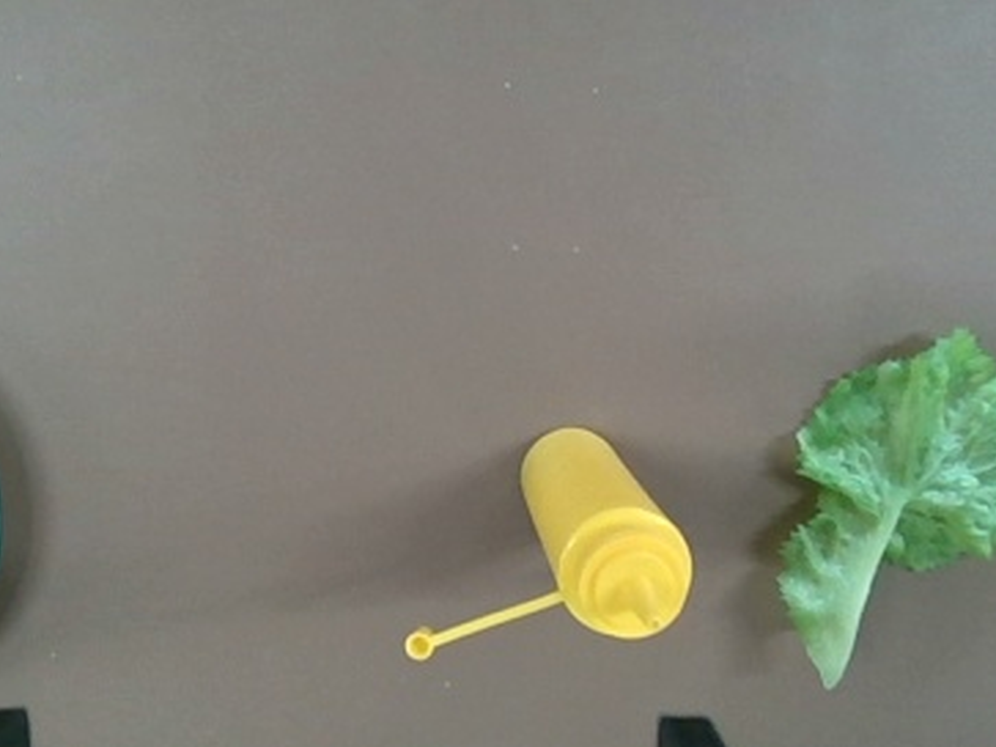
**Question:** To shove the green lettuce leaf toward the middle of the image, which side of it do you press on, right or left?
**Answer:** Right.

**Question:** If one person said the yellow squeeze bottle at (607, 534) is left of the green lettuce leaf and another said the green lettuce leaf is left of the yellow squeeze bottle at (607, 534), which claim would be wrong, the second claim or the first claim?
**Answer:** The second claim.

